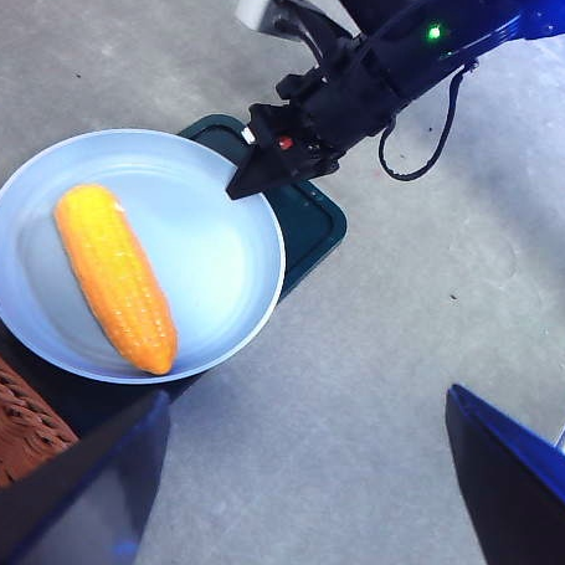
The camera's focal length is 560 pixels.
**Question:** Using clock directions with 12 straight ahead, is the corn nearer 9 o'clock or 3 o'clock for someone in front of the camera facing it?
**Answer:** 3 o'clock.

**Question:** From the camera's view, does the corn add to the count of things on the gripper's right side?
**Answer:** No.

